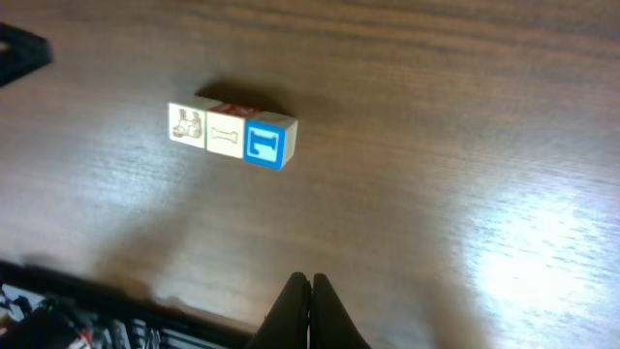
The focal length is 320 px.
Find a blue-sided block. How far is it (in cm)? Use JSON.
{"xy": [263, 151], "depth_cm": 22.1}
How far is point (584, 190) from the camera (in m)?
0.204
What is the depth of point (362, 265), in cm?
27.5
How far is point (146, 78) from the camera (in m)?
0.258
